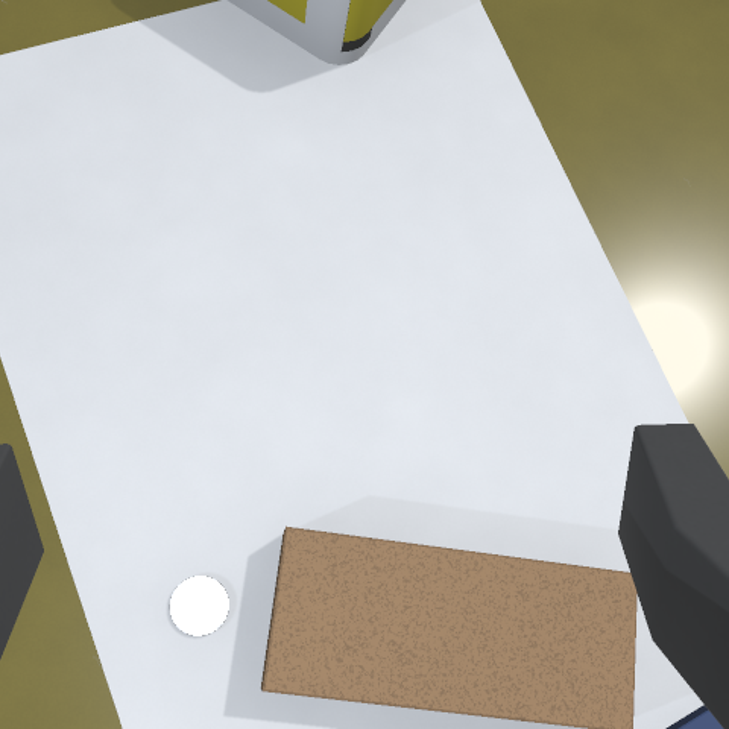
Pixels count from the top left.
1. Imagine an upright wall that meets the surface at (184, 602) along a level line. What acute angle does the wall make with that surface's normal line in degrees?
0
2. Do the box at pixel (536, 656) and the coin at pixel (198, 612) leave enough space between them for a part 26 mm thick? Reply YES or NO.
NO
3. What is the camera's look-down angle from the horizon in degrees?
72
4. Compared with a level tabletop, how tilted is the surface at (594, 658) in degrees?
0
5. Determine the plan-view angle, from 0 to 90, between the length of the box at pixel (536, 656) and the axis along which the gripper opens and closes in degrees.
8
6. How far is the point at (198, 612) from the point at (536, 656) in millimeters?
116
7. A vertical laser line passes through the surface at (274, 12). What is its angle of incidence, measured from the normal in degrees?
90
